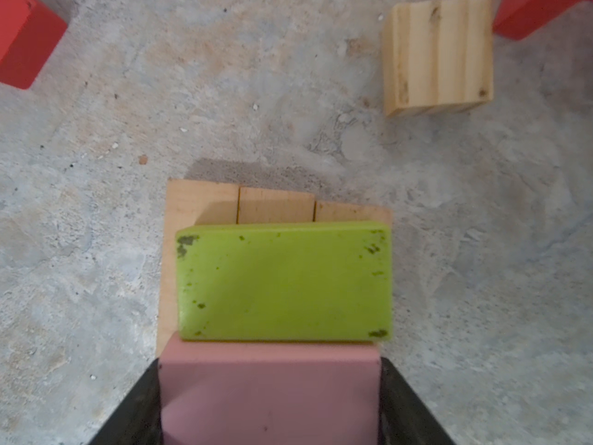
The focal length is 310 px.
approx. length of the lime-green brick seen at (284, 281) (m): 0.06
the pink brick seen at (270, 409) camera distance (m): 0.09
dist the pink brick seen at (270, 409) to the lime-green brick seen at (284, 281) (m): 0.03
